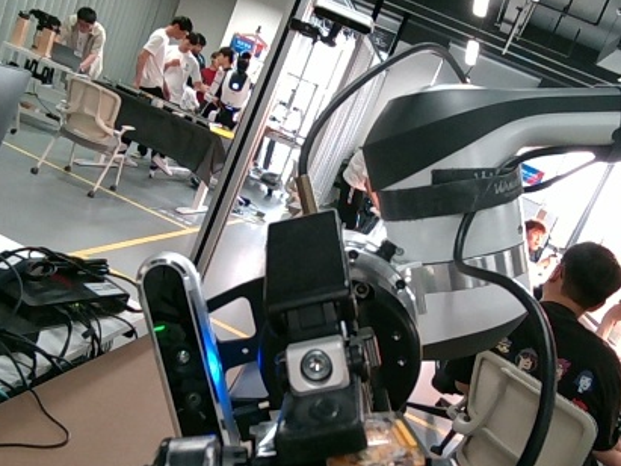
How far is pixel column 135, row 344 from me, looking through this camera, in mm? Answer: Approximately 1166 millimeters.
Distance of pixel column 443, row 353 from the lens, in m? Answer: Its depth is about 0.398 meters.
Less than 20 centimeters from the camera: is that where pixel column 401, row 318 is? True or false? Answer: false
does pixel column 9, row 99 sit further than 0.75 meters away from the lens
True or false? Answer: true
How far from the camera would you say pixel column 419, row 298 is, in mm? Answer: That's 396 millimeters.
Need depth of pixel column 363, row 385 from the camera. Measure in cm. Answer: Pixel column 363, row 385 sits about 16.4 centimeters away.
